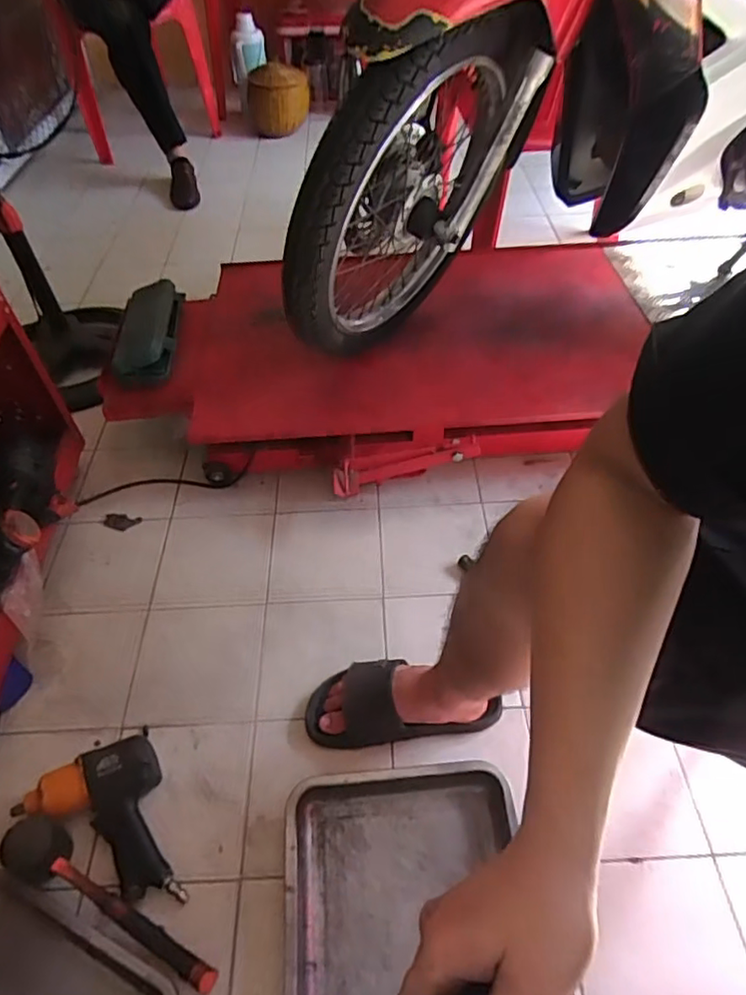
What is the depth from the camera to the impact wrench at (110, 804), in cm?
76.4
